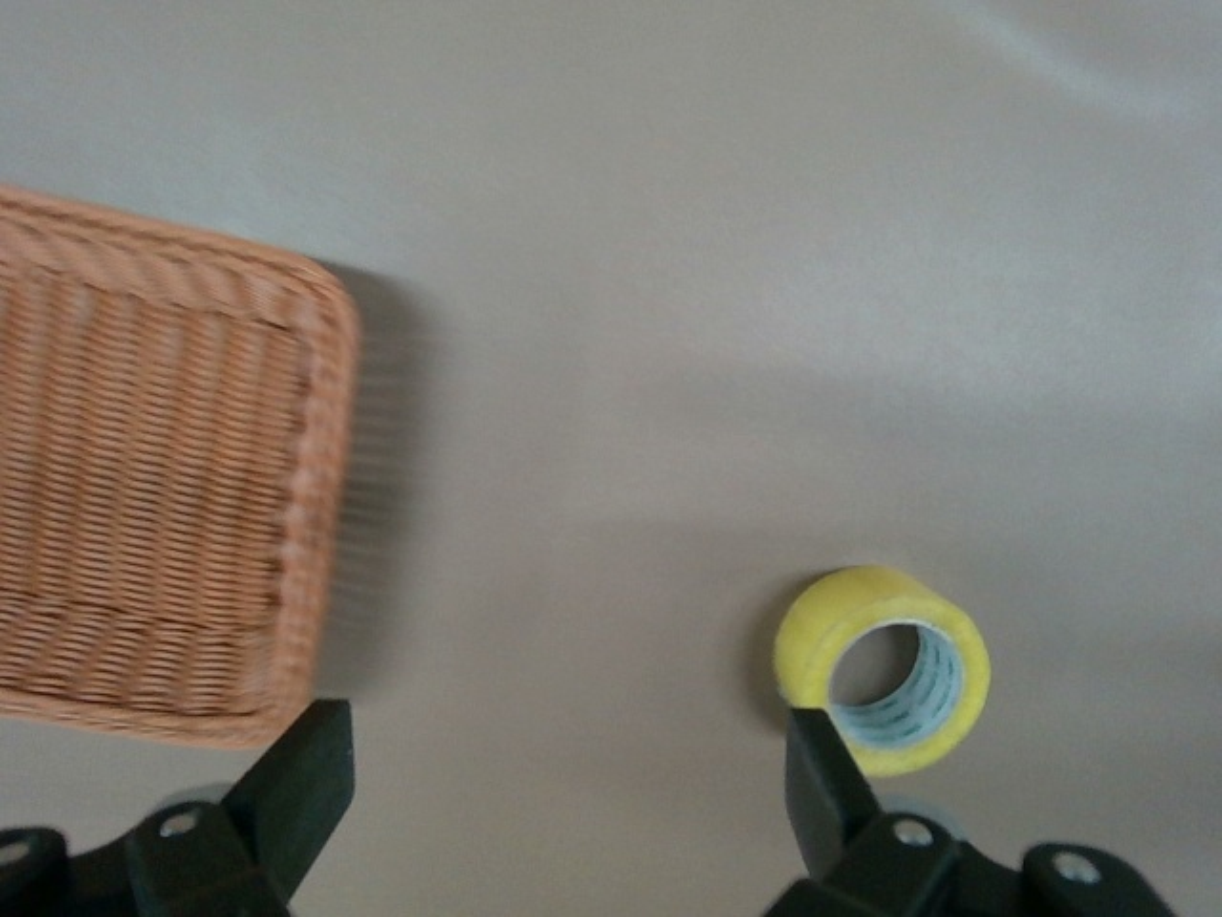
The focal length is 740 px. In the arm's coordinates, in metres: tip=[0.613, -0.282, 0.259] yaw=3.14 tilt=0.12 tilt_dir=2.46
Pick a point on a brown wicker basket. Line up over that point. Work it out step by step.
Brown wicker basket: at (176, 362)
Going straight down, the gripper lands at: (557, 505)
Gap right in the picture ≈ -0.195 m
Gap up in the picture ≈ 0.085 m
Picture right, in the arm's axes = (cos(yaw), sin(yaw)) = (cos(3.14), sin(3.14)) = (-1.000, 0.002)
Picture up, in the arm's axes = (-sin(yaw), cos(yaw)) = (-0.002, -1.000)
Move = gap right × picture right + gap up × picture up = -0.195 × (-1.000, 0.002) + 0.085 × (-0.002, -1.000) = (0.195, -0.085) m
Goal = tip + move = (0.613, -0.282) + (0.195, -0.085) = (0.808, -0.367) m
Length of the move = √(0.195² + (-0.085)²) = 0.213 m
Lined up already (within 0.02 m)? 0.213 ≥ 0.02, so no
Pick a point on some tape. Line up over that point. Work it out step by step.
Tape: at (898, 734)
Going straight down, the gripper lands at: (557, 505)
Gap right in the picture ≈ 0.192 m
Gap up in the picture ≈ -0.139 m
Picture right, in the arm's axes = (cos(yaw), sin(yaw)) = (cos(3.14), sin(3.14)) = (-1.000, 0.002)
Picture up, in the arm's axes = (-sin(yaw), cos(yaw)) = (-0.002, -1.000)
Move = gap right × picture right + gap up × picture up = 0.192 × (-1.000, 0.002) + (-0.139) × (-0.002, -1.000) = (-0.192, 0.139) m
Goal = tip + move = (0.613, -0.282) + (-0.192, 0.139) = (0.421, -0.143) m
Length of the move = √((-0.192)² + 0.139²) = 0.237 m
Lined up already (within 0.02 m)? 0.237 ≥ 0.02, so no
